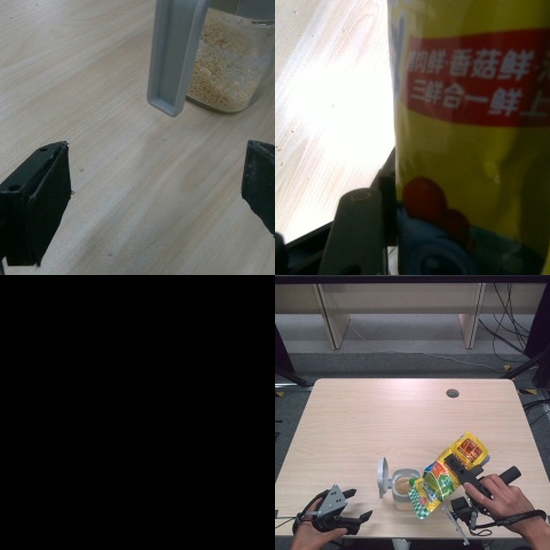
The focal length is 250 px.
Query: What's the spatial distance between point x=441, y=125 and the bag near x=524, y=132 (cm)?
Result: 1.8
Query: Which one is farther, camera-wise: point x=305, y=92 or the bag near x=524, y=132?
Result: point x=305, y=92
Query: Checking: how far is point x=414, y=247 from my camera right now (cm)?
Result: 6.8
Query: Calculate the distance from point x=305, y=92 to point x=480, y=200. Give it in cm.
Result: 23.6
